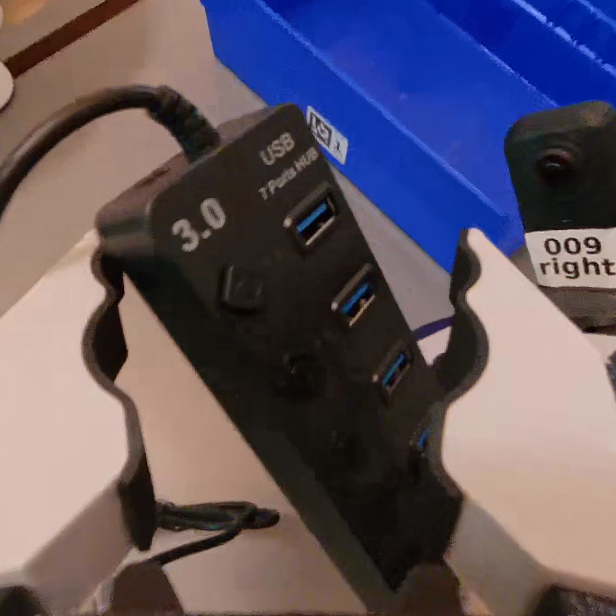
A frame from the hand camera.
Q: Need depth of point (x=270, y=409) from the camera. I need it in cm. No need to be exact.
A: about 12 cm
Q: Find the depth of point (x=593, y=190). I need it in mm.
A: about 233 mm
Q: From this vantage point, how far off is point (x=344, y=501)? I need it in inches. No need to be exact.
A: about 5 in
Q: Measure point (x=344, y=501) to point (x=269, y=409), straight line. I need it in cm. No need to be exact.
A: about 3 cm
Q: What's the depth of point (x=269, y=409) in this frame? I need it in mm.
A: about 115 mm
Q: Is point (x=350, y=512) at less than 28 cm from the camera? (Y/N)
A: Y
